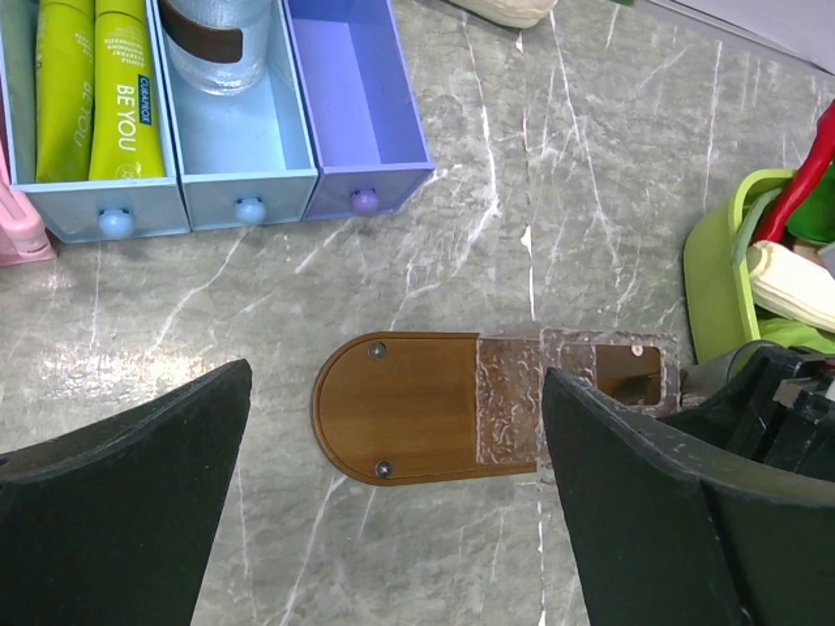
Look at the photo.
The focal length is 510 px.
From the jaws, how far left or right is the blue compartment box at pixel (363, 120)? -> left: 0.039 m
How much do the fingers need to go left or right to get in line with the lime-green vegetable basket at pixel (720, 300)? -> right: 0.262 m
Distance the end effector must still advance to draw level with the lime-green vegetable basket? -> 0.206 m
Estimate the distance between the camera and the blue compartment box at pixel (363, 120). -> 0.399 m
